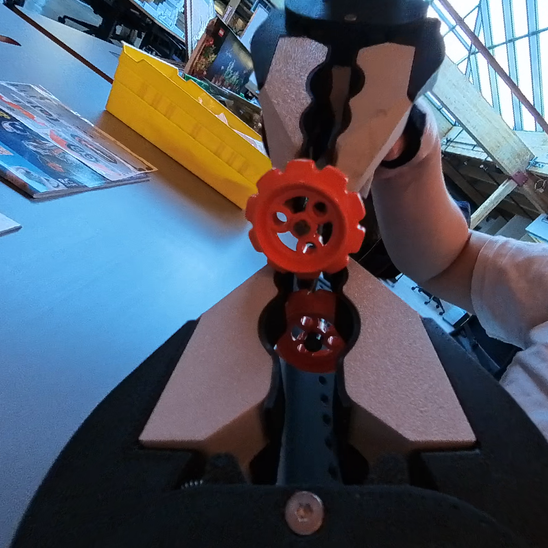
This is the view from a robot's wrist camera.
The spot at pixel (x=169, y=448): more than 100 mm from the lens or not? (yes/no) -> no
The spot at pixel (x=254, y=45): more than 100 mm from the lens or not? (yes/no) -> yes
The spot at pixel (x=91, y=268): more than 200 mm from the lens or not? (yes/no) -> yes
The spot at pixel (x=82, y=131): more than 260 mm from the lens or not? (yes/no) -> yes
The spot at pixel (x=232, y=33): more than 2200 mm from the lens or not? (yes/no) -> no
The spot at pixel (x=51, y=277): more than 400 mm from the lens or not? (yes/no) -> no
